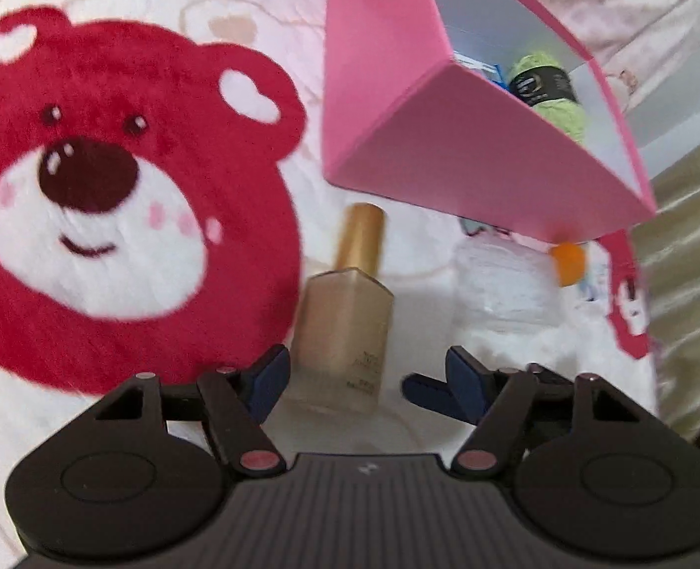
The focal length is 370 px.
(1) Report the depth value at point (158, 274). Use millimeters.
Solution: 148
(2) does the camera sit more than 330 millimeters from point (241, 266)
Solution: No
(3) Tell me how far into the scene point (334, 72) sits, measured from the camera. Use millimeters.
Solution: 208
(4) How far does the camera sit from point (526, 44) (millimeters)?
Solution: 290
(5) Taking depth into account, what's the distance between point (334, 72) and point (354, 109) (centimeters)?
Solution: 5.6
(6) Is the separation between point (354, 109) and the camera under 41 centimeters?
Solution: Yes
